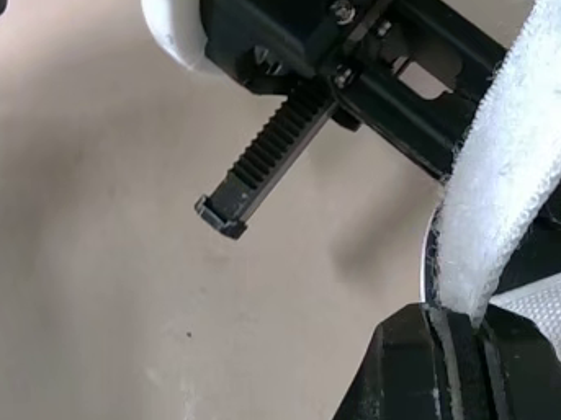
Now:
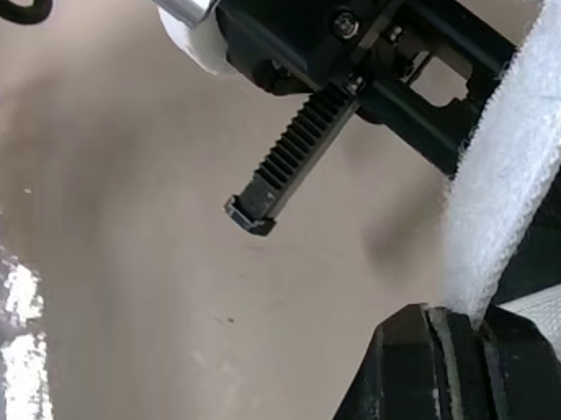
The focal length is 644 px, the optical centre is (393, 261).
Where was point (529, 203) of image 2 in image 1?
moved
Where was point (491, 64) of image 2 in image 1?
[482, 61]
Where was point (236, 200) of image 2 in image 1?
[207, 200]
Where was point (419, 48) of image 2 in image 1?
[399, 51]
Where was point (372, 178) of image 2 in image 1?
[341, 189]
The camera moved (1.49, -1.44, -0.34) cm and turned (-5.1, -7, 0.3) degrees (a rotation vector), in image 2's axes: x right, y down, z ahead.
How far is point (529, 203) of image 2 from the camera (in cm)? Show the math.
Match in image 1: it moved, so can't triangulate
Estimated depth ≈ 7.8 cm
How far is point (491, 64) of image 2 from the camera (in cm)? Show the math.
Match in image 1: (482, 61)
Lens distortion: small
Corrected for the turn = (482, 61) rotated by (5.1, 7, -0.3) degrees = (567, -11)
Parallax in x = 567 - 491 = 76 px
Pixels from centre = 567 - 393 = 174 px
Depth = (focal length × move right - pixels from centre × move ahead) / parallax = (644 × 1.49 - 174 × (-0.34)) / 76 = (959.56 - (-59.16)) / 76 = 1018.72 / 76 = 13.4 cm
